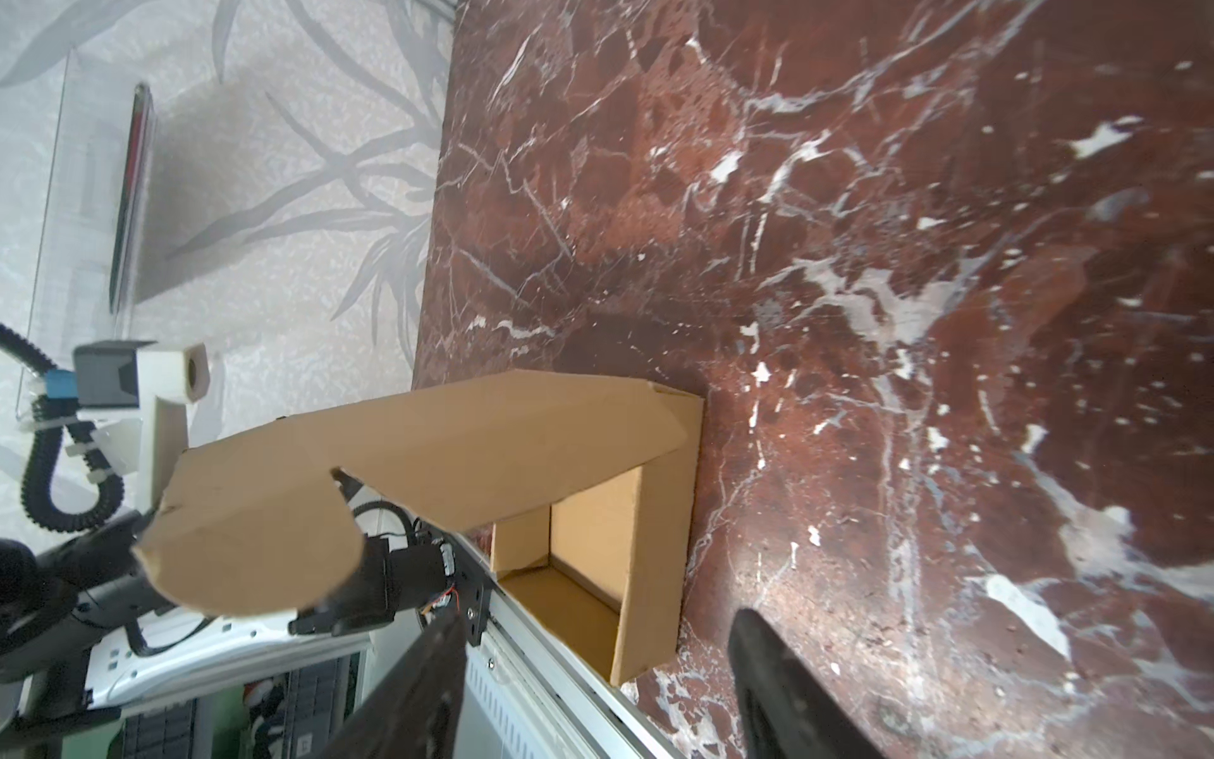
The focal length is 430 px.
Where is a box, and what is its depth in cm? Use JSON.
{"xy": [550, 456], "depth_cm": 17.9}
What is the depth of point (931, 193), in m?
0.185
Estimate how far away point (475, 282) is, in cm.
53.7
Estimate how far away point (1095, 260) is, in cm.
14.8
